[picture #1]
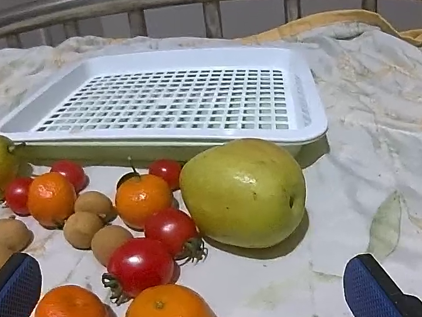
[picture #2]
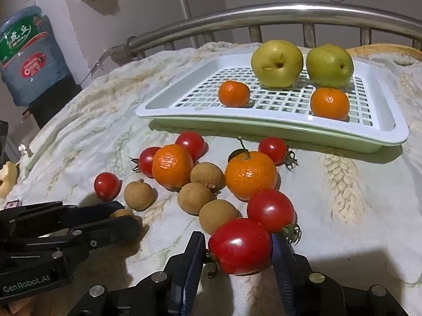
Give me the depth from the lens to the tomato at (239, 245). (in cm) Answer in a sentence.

By my estimate, the tomato at (239, 245) is 10.6 centimetres from the camera.

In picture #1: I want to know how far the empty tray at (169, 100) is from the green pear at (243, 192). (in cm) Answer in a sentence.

Measured in 3D, the distance from the empty tray at (169, 100) to the green pear at (243, 192) is 23.4 centimetres.

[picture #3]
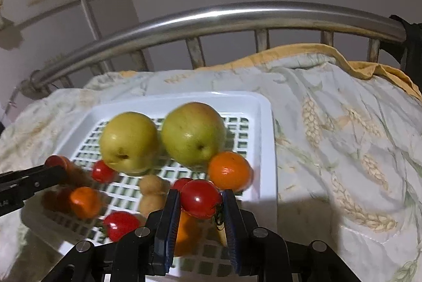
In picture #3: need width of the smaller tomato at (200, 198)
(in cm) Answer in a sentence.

The smaller tomato at (200, 198) has a width of 2.4 centimetres.

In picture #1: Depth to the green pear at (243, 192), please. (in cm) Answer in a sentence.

Measured from the camera, the green pear at (243, 192) is 18.2 centimetres away.

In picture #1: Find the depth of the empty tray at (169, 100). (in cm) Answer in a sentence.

The empty tray at (169, 100) lies at roughly 39.7 centimetres from the camera.

